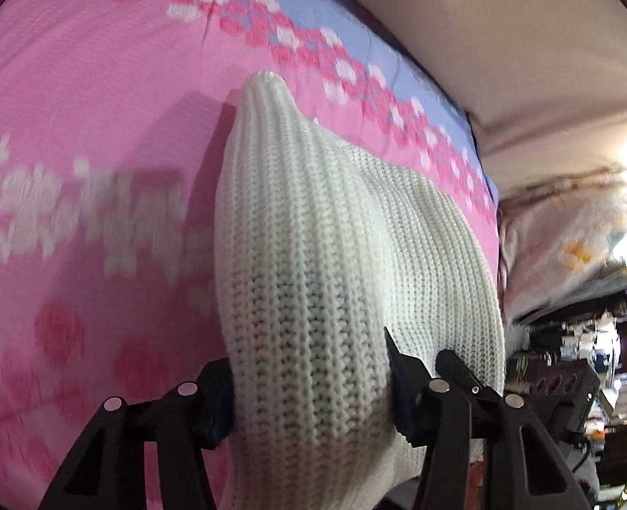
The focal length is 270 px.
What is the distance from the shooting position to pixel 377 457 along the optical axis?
0.250ft

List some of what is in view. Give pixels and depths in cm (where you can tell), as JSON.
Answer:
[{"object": "floral pillow", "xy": [576, 243]}, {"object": "folded cream knit sweater", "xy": [313, 265], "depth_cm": 9.1}, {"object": "pink rose-print bedsheet", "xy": [71, 133]}]

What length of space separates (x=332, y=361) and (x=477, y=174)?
2.175ft

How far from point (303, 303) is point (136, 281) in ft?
0.390

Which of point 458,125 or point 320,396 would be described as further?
point 458,125

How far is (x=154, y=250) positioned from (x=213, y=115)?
113 millimetres

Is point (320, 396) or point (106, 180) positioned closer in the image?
point (320, 396)

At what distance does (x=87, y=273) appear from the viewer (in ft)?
0.396

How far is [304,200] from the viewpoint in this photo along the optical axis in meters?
0.102

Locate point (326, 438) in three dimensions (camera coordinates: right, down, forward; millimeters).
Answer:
(4, 59, 72)

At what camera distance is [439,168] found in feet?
1.378

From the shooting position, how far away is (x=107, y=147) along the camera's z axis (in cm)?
13.1

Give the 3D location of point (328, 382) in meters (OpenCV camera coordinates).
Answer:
(0.005, 0.040, 0.079)

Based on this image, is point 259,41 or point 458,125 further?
point 458,125

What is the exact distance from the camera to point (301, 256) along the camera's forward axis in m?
0.092

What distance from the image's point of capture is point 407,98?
38.8 centimetres

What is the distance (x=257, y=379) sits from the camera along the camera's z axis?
0.081 metres

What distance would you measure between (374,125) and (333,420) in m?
0.332
